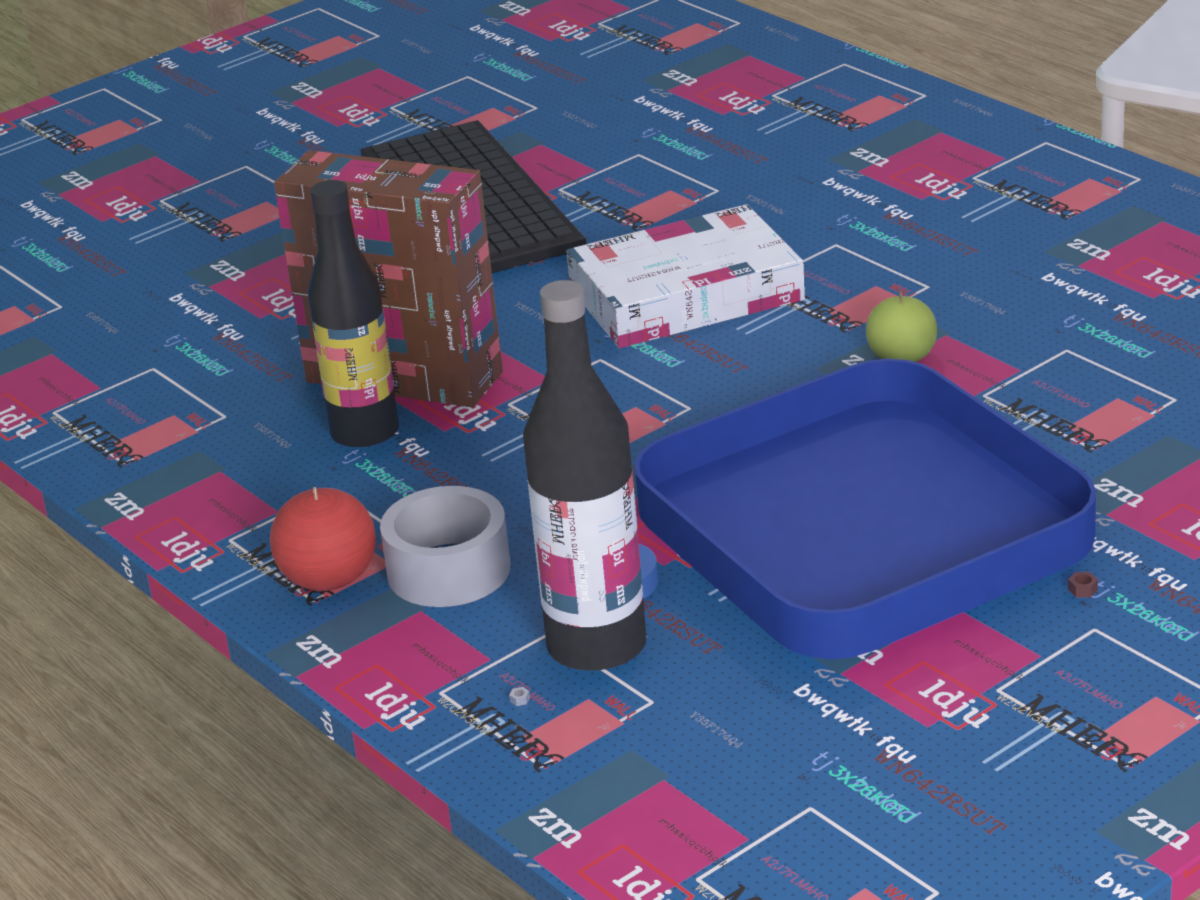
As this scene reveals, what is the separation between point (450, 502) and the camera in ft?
6.970

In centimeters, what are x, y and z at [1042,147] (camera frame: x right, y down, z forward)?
(43.8, -30.0, 265.6)

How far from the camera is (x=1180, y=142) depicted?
13.813 feet

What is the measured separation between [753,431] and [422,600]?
0.330 meters

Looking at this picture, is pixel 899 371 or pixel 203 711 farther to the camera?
pixel 203 711

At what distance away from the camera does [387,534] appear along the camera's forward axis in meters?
2.077

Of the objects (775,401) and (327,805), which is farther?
(327,805)

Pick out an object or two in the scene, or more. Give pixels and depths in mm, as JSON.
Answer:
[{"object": "nut", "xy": [1083, 584], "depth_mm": 2013}]

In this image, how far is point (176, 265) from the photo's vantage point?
8.498 feet

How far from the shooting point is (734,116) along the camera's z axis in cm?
277.3

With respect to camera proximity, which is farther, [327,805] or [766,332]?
[327,805]

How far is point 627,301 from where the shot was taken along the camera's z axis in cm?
237.2

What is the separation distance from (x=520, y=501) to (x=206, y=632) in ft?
0.913

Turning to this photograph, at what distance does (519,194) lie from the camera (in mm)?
2624

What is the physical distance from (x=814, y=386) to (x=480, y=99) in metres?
0.766

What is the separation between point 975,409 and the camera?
86.18 inches

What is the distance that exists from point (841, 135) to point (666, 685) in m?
0.917

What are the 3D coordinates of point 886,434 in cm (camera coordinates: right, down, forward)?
(23.8, -1.3, 222.6)
